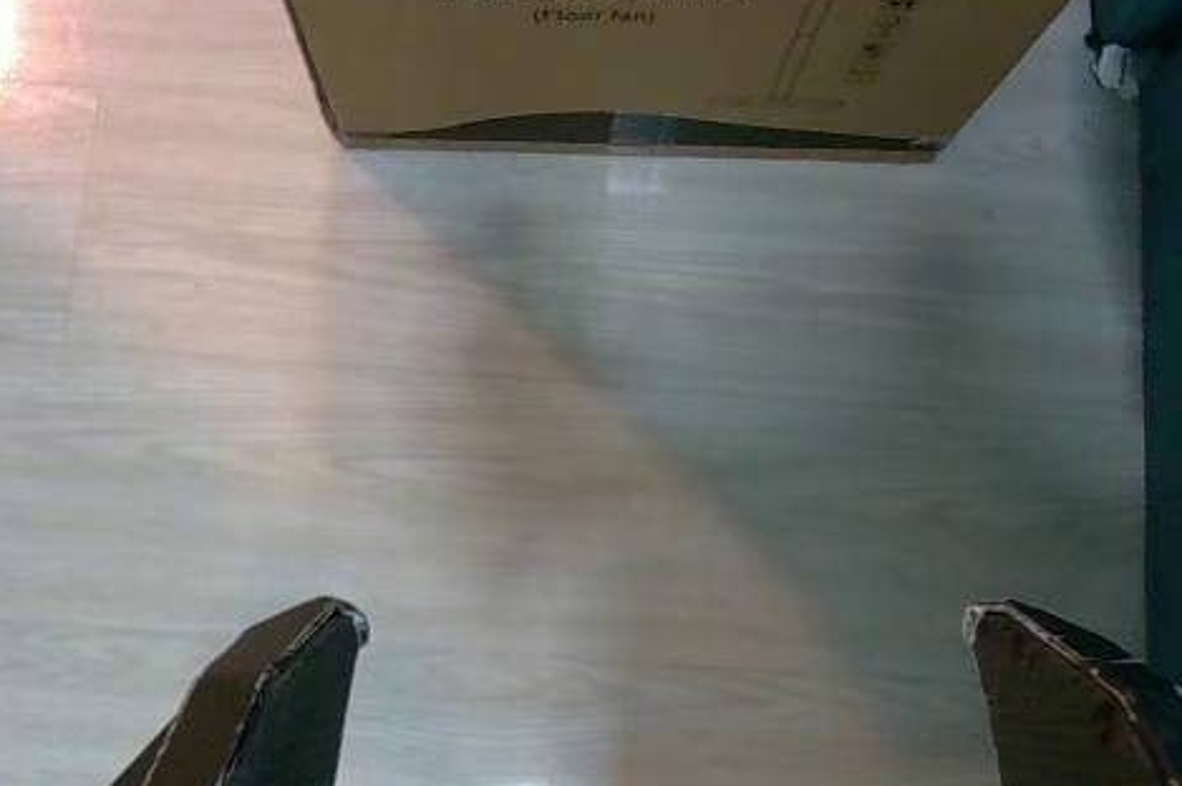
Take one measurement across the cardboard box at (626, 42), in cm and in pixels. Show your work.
Physical size ≈ 39.3 cm
Opposite edges: (303, 42), (1029, 42)
Size in the image = 1029 − 303 = 726 px
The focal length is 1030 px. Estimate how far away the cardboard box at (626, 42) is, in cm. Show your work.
Distance = focal length × physical size ÷ size in the image = 1030 × 39.3 ÷ 726 = 55.8 cm
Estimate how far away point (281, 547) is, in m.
0.65
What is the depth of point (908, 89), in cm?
59.1
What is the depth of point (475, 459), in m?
0.67
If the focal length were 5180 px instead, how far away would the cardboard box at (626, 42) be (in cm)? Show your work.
Distance = focal length × physical size ÷ size in the image = 5180 × 39.3 ÷ 726 = 280.4 cm
